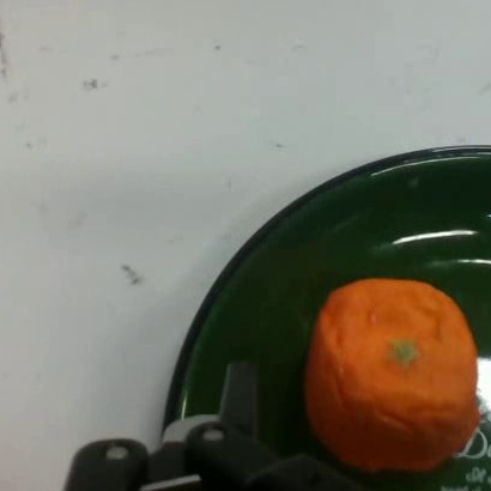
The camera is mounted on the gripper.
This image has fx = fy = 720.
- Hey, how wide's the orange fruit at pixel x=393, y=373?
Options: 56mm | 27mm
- 56mm
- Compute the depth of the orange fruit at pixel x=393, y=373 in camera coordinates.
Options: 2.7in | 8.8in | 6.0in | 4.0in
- 8.8in
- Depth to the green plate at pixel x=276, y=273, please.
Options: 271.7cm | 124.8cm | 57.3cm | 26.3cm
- 26.3cm
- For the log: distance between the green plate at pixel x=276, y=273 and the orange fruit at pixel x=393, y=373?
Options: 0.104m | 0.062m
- 0.062m
